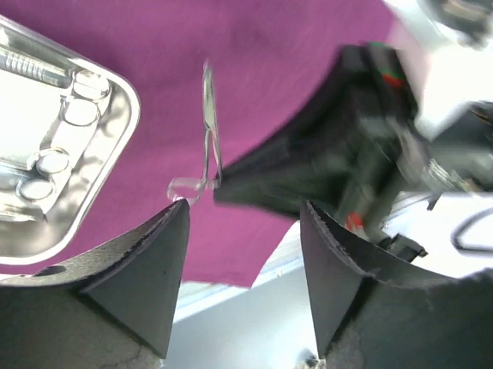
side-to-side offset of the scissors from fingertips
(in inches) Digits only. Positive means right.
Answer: -2.3
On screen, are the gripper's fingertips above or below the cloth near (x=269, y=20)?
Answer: below
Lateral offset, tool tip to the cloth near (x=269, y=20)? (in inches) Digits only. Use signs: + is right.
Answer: 0.5
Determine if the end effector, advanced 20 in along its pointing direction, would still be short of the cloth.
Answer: no
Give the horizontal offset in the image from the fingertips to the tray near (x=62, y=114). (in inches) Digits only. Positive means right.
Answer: -5.7
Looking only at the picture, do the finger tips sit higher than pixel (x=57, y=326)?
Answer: yes
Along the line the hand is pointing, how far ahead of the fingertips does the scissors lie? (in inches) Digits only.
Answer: 4.9
